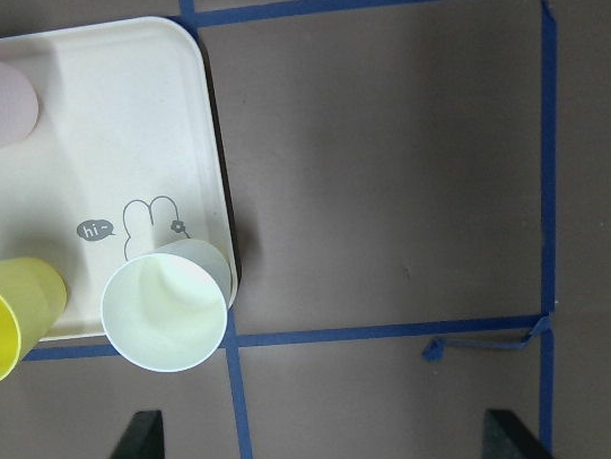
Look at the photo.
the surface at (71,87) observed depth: 358 mm
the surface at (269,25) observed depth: 351 mm
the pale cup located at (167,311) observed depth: 377 mm
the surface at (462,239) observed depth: 384 mm
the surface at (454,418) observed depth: 418 mm
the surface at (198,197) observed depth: 376 mm
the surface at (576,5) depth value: 348 mm
